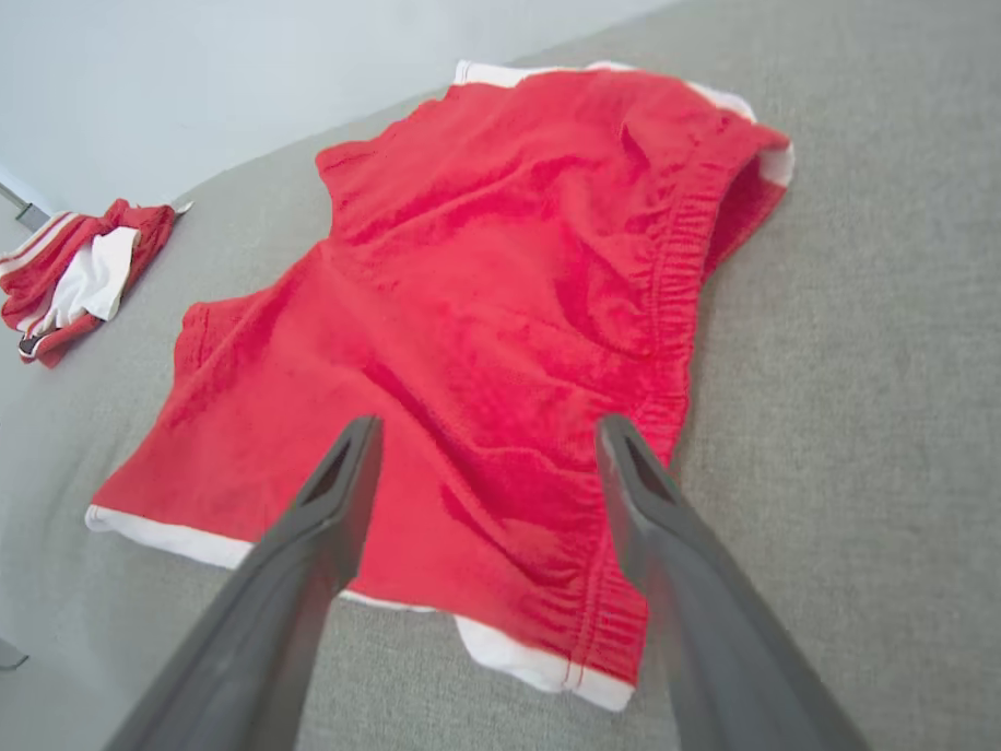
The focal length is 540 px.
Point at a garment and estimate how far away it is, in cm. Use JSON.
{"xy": [66, 276], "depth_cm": 45.0}
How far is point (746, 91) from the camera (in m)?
0.238
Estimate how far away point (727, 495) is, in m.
0.153
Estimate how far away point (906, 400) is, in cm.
14.3
